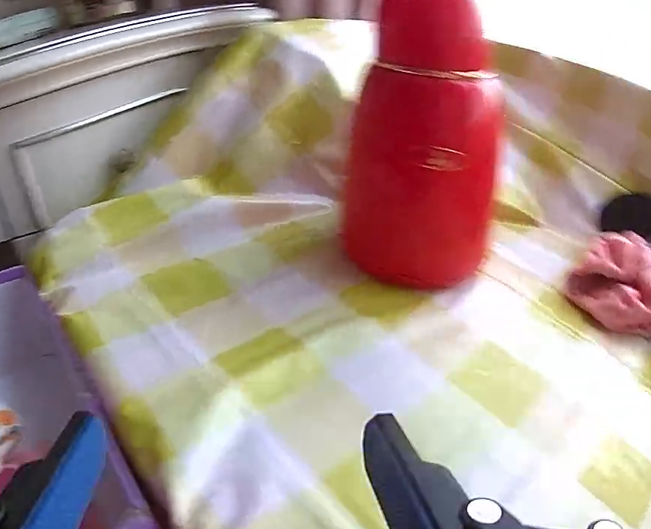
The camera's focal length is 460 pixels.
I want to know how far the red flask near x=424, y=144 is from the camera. 0.312 m
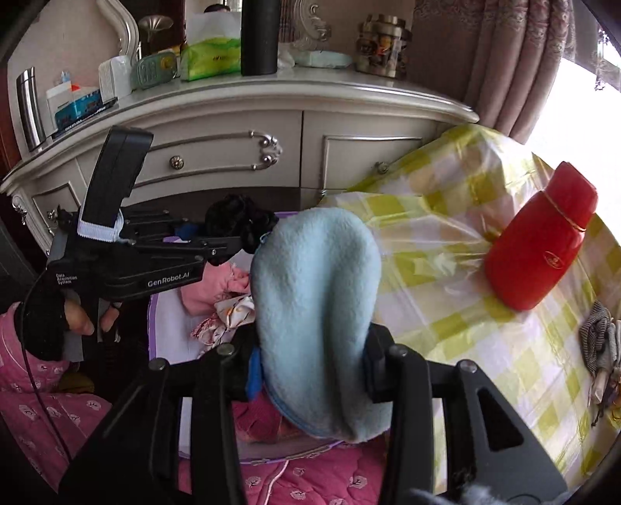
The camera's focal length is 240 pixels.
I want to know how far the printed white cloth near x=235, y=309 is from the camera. 0.304 m
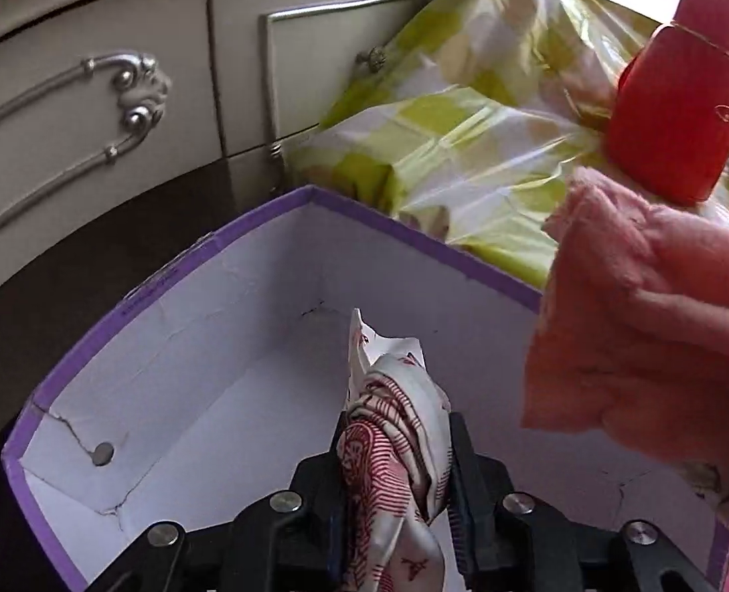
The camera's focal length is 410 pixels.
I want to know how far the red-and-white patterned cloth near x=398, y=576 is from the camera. 0.069 m
